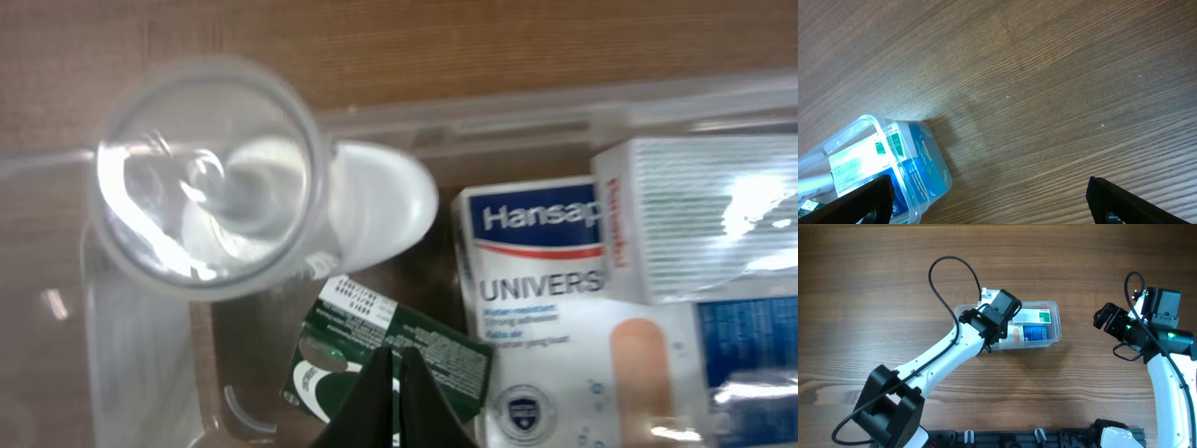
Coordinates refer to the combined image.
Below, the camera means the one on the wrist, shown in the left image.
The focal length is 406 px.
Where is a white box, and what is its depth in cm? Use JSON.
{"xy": [698, 212], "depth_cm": 11.9}
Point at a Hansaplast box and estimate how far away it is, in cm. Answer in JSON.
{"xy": [530, 274], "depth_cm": 14.3}
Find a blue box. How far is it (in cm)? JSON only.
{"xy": [748, 348], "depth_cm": 14.4}
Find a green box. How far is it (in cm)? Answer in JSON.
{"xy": [435, 355], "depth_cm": 13.6}
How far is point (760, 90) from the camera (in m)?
0.187
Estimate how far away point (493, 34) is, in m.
0.192
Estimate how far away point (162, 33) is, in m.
0.198
